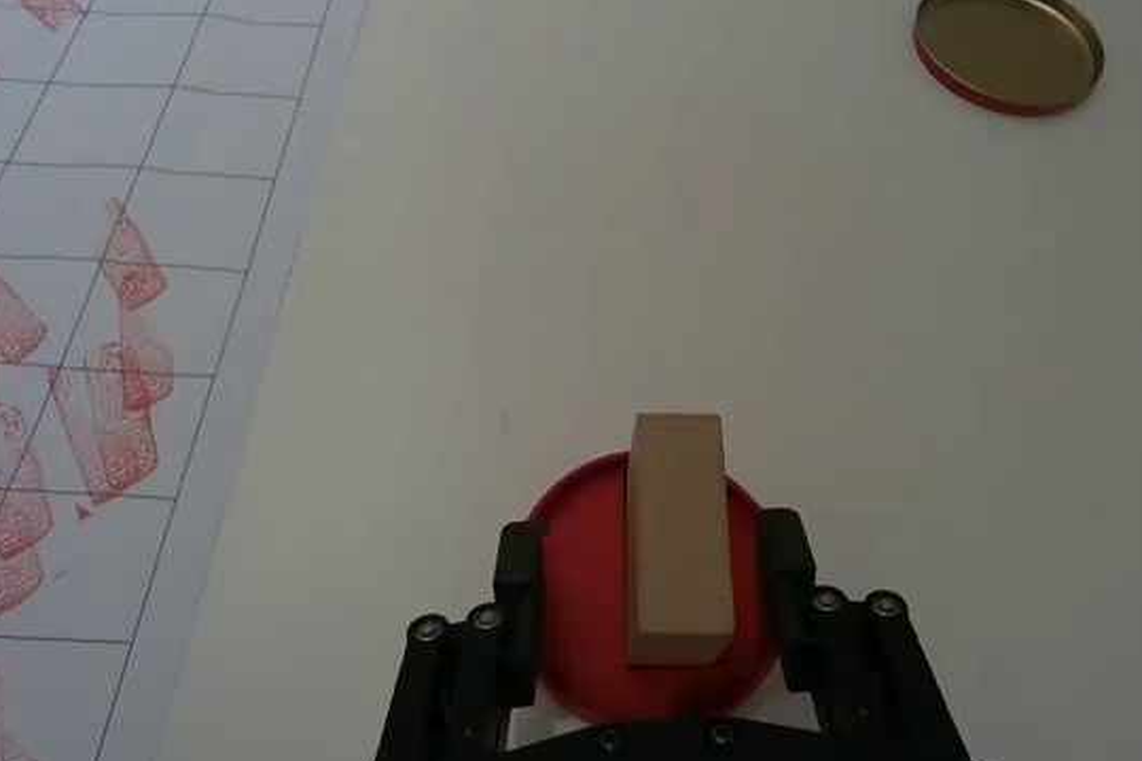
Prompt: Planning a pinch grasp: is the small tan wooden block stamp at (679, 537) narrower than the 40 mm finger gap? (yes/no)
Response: Yes

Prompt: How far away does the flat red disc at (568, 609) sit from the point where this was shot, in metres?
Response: Approximately 0.179 m.

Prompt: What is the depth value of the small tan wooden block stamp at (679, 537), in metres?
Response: Approximately 0.164 m.

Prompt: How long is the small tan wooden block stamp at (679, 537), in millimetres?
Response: Best guess, 50 mm.

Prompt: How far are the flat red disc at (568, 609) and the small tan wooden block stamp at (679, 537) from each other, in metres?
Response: Close to 0.034 m.

